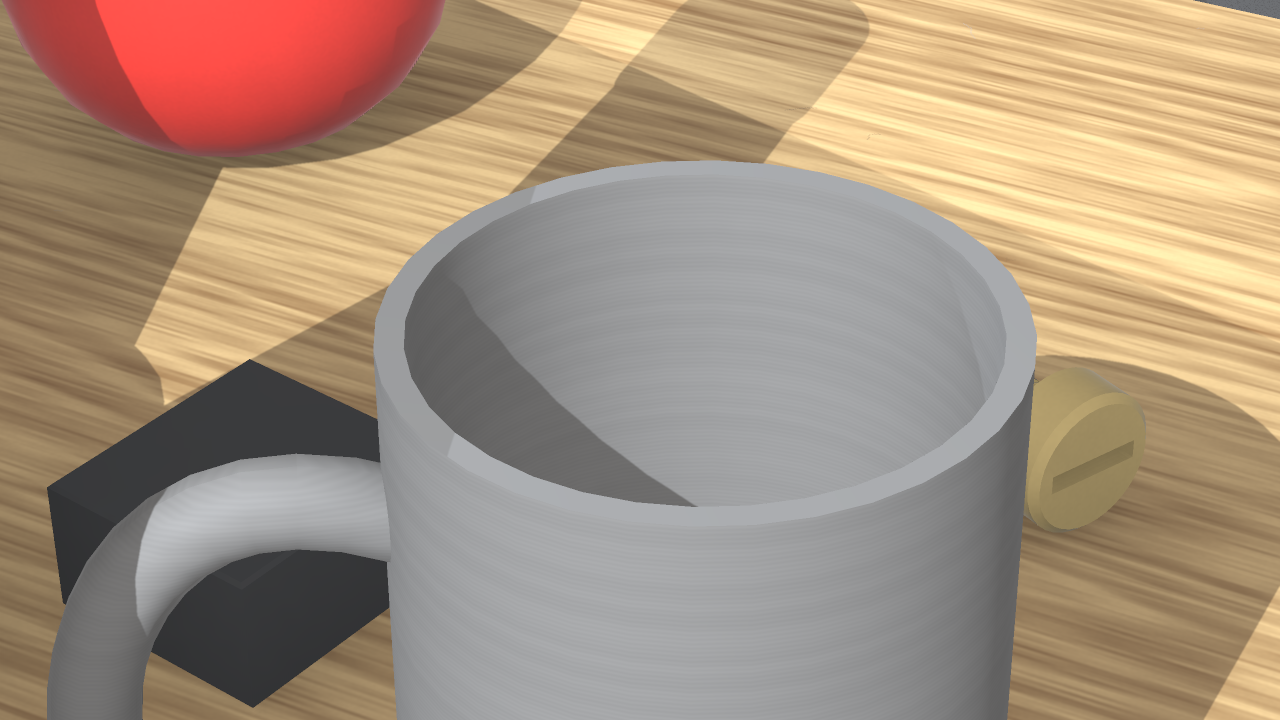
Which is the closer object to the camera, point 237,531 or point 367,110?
point 237,531

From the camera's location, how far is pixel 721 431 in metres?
0.353

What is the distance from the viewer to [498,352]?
336 mm

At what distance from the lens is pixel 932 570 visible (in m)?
0.295

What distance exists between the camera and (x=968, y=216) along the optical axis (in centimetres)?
52.4

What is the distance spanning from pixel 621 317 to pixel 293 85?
0.180m

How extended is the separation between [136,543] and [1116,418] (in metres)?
0.177

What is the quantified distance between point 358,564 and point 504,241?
0.356ft

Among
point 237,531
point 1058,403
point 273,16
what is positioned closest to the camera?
point 237,531

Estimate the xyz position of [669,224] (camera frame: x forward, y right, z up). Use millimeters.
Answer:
(338, 3, 15)

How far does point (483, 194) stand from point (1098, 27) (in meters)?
0.127

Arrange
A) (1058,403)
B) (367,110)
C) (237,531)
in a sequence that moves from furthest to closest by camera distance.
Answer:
(367,110)
(1058,403)
(237,531)

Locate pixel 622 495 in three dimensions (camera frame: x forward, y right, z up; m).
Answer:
(0.357, -0.002, -0.016)

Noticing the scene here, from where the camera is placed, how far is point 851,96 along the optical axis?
559 millimetres

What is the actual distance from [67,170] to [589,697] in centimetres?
26.8

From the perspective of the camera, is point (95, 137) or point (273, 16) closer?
point (273, 16)

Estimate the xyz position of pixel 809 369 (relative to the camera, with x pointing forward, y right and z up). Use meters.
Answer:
(0.345, 0.019, -0.001)

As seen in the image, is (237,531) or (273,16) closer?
(237,531)

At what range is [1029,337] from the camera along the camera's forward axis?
30.8 cm

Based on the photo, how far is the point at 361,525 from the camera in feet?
1.024

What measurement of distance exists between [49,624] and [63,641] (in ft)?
0.388

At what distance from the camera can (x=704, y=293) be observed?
34.3 cm

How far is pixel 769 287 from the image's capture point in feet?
1.120
